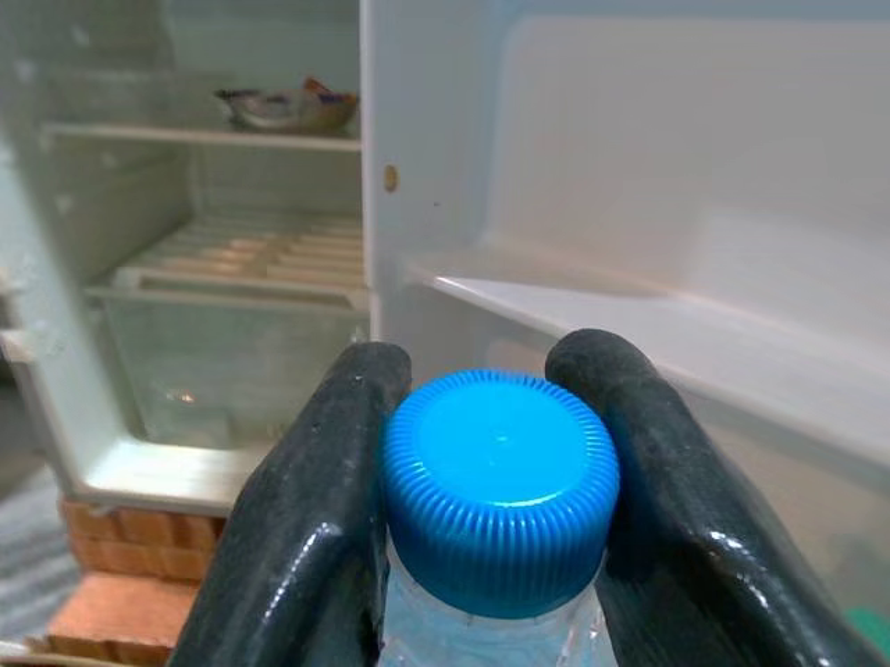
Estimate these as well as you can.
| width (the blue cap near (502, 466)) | 2.6 centimeters. |
